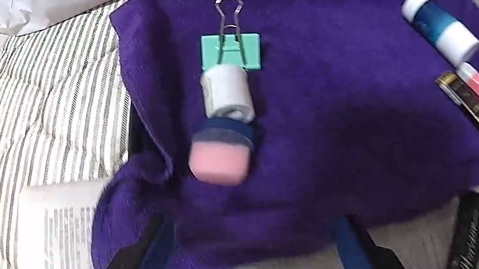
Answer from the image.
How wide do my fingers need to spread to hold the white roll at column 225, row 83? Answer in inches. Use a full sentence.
In reality, the white roll at column 225, row 83 is 1.1 in wide.
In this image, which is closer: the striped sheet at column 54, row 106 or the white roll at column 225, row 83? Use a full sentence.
Depth-wise, of the striped sheet at column 54, row 106 and the white roll at column 225, row 83, the nearer is the white roll.
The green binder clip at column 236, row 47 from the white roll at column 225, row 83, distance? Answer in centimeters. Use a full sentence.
The distance separating the green binder clip at column 236, row 47 and the white roll at column 225, row 83 is roughly 4.5 cm.
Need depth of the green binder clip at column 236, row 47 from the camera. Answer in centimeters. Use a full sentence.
Seen from the camera, the green binder clip at column 236, row 47 lies at a depth of 21.2 cm.
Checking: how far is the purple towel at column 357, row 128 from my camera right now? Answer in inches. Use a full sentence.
Seen from the camera, the purple towel at column 357, row 128 lies at a depth of 7.8 in.
